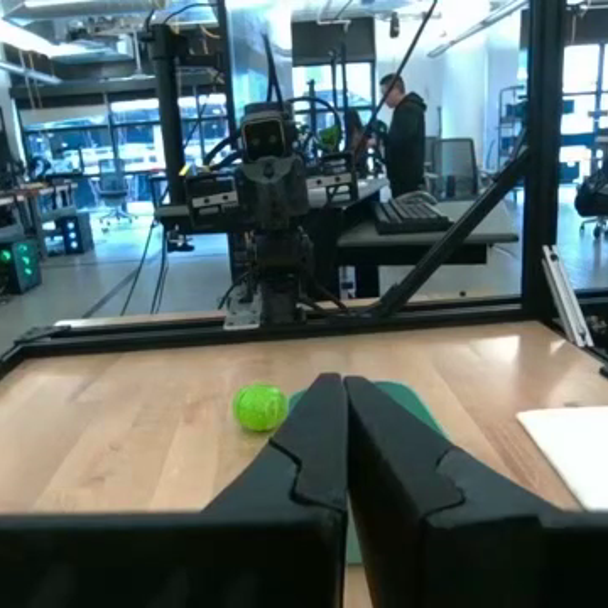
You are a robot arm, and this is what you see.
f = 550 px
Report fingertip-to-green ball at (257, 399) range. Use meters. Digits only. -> 0.398
